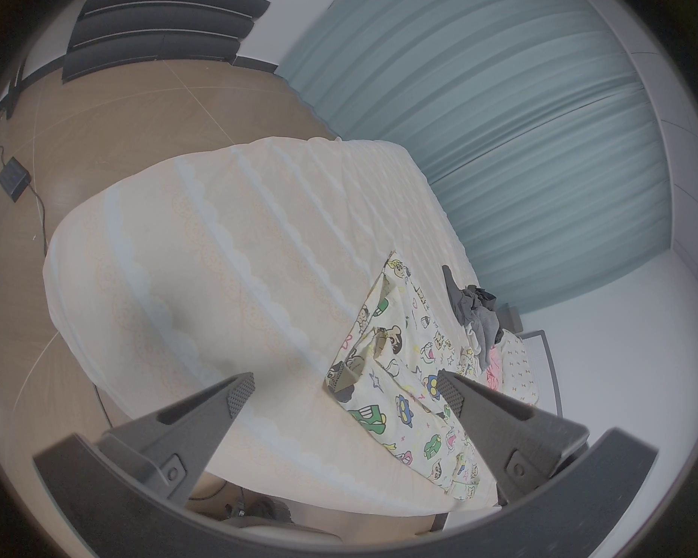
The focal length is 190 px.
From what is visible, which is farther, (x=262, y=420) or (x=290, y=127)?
(x=290, y=127)

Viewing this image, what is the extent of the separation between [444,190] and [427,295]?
1310 mm

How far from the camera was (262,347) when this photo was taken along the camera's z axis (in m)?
0.148

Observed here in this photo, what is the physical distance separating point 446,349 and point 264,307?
1.430ft

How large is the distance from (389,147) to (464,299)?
29.78 inches

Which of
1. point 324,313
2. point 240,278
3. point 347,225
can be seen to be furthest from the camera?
point 347,225

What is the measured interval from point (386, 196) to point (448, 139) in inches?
47.91

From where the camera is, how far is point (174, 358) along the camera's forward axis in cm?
9.8

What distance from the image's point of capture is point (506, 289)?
1661 mm

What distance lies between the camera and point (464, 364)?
0.475 meters

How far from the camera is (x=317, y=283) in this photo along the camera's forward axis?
217 millimetres

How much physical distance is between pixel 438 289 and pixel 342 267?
0.381 m

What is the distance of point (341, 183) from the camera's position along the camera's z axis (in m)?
0.338

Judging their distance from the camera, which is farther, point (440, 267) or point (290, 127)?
point (290, 127)

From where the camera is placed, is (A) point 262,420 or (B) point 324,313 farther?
(B) point 324,313

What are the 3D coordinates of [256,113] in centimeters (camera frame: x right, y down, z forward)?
(-52.7, -95.6, 84.0)

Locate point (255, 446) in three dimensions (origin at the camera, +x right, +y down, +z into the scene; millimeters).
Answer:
(-71, 129, 111)

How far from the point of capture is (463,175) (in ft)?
4.094

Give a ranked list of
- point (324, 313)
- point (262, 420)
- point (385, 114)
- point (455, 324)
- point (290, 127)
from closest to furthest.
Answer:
point (262, 420) → point (324, 313) → point (455, 324) → point (290, 127) → point (385, 114)

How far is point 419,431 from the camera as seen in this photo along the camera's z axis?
229 mm

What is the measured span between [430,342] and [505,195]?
1535 millimetres

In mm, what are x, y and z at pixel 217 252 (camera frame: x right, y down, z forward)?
(-112, -23, 146)

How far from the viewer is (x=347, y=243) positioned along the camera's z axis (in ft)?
0.939
